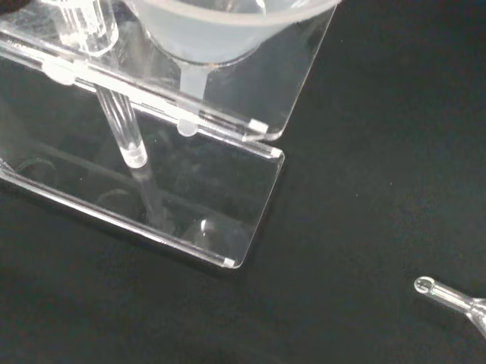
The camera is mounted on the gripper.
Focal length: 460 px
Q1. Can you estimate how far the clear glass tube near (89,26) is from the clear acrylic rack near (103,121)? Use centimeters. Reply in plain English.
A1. A straight line from the clear acrylic rack near (103,121) to the clear glass tube near (89,26) would be 18.5 cm long.

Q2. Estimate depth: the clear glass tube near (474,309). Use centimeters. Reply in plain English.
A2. From the lens, the clear glass tube near (474,309) is about 30.9 cm away.

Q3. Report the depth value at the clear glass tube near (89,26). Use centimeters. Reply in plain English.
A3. Along the camera's viewing axis, the clear glass tube near (89,26) is 17.3 cm out.

